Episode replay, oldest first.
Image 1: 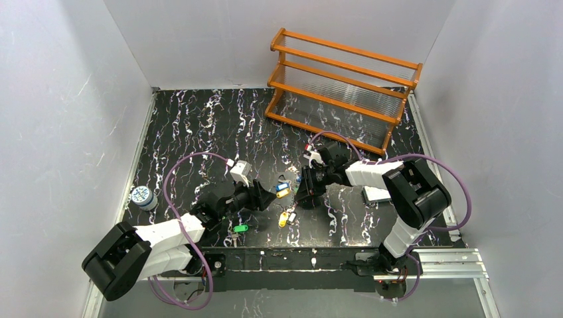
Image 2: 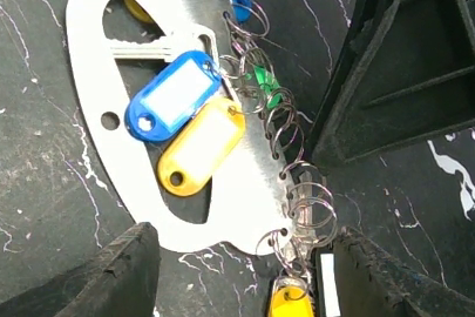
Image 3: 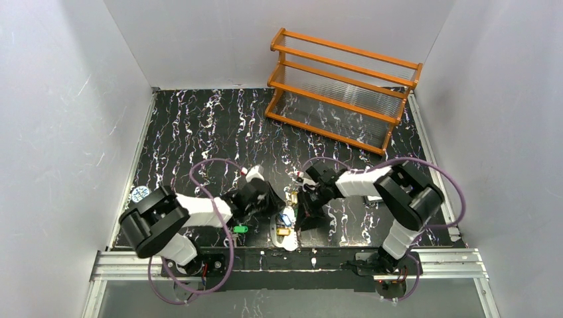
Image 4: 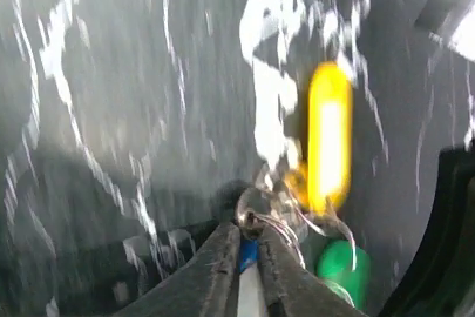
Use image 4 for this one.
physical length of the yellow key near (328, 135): 4.9 cm.
